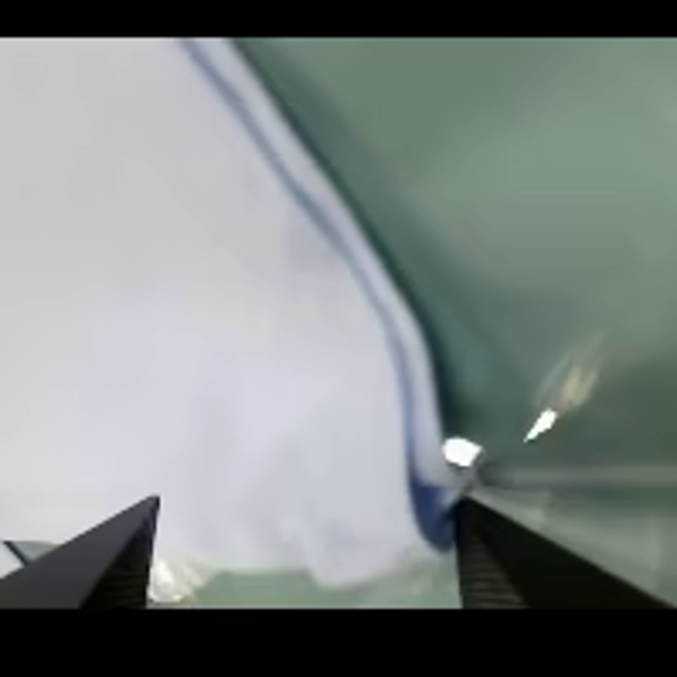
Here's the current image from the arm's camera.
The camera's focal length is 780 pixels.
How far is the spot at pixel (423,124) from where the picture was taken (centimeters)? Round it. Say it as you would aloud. fourteen centimetres
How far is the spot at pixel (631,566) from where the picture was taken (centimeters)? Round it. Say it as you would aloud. seventeen centimetres
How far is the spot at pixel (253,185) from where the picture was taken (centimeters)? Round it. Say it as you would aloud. seventeen centimetres
